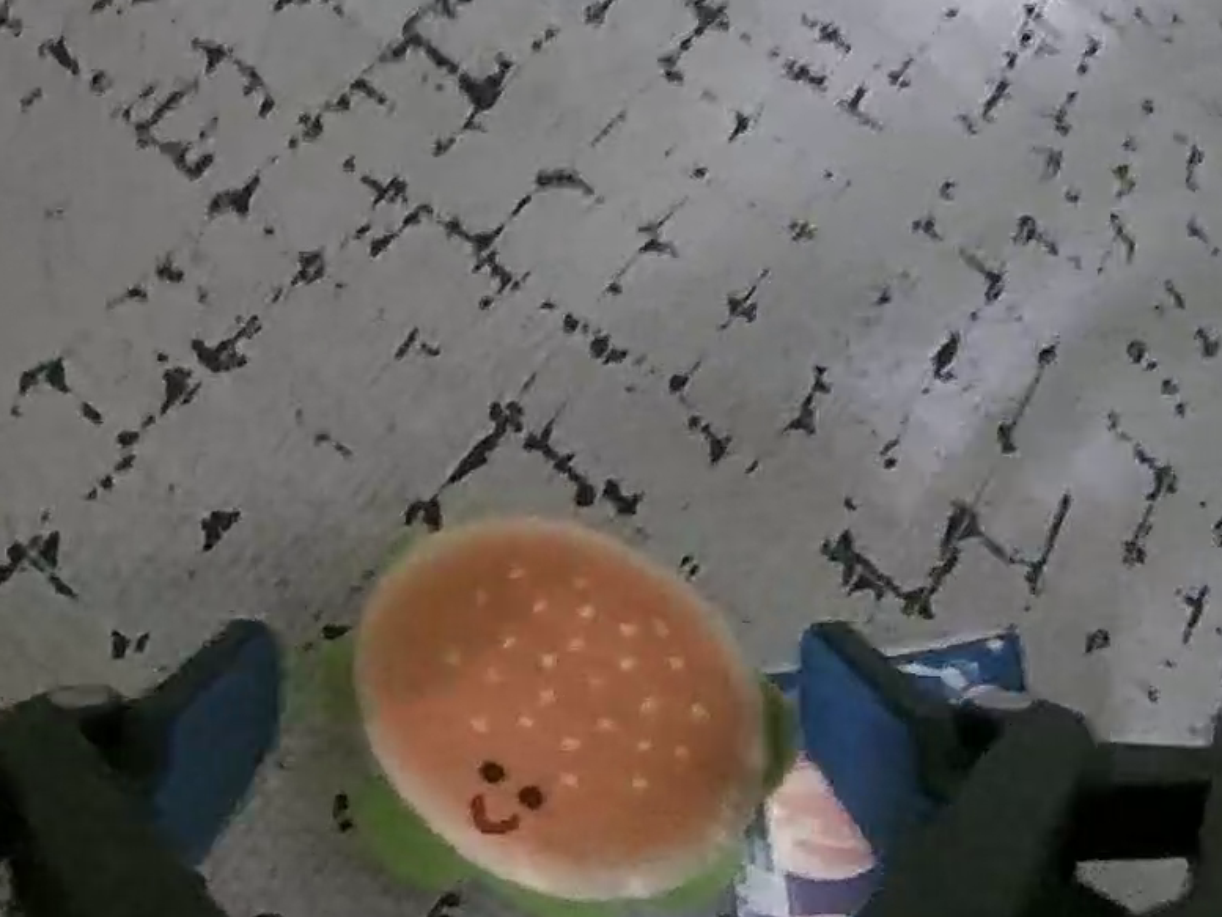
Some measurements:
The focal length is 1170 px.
A gripper closing on the orange-topped plush needs an opening of about 5.7 cm.
Seen from the camera, the orange-topped plush lies at a depth of 14.3 cm.
